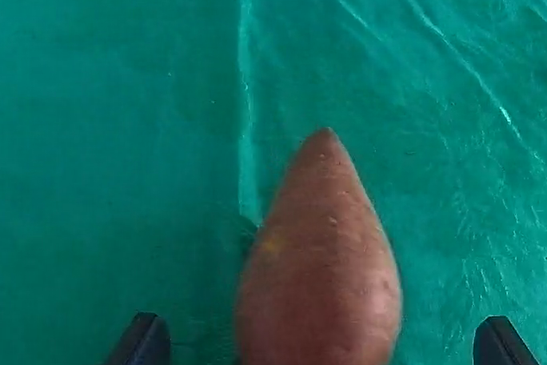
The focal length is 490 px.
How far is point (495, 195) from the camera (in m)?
0.170
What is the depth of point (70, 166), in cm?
14.3
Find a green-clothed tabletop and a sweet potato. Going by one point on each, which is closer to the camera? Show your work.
Green-clothed tabletop: pixel (133, 22), depth ≈ 17.9 cm
Sweet potato: pixel (317, 302), depth ≈ 9.9 cm
Comparison: 9.9 < 17.9
Closer: sweet potato
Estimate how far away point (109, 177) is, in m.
0.144
